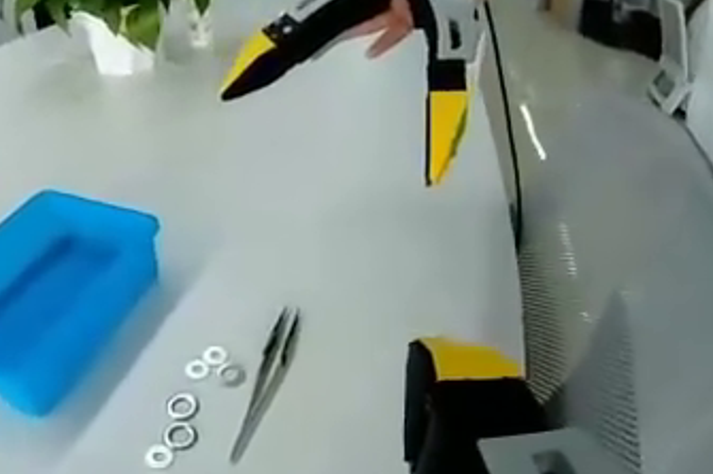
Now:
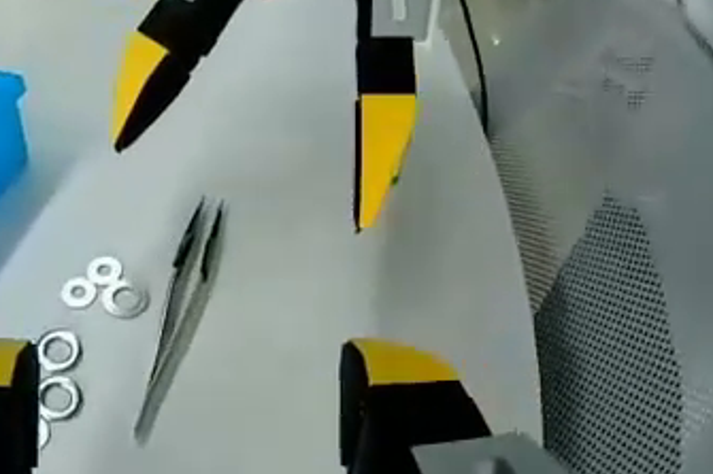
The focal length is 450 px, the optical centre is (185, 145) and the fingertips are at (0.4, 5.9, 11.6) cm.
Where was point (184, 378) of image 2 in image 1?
[266, 427]
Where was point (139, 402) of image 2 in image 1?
[233, 440]
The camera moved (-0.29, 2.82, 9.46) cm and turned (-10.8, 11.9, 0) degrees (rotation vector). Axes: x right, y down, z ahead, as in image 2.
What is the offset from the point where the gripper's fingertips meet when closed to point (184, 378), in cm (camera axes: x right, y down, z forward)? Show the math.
Match in image 1: (266, 427)
Lens distortion: too large to triangulate
Depth ≈ 15.4 cm
Right of the camera ≈ -0.1 cm
Down from the camera ≈ 8.8 cm
From the fingertips = (right, down, depth) - fingertips = (-0.1, 8.8, 15.4) - (0.4, 5.9, 11.6) = (-0.5, 2.9, 3.8) cm
Between the fingers? no
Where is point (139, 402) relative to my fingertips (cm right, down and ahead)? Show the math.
Match in image 1: (233, 440)
Lens distortion: too large to triangulate
Depth ≈ 14.5 cm
Right of the camera ≈ -1.7 cm
Down from the camera ≈ 9.5 cm
From the fingertips = (right, down, depth) - fingertips = (-1.7, 9.5, 14.5) - (0.4, 5.9, 11.6) = (-2.1, 3.6, 2.9) cm
Between the fingers? no
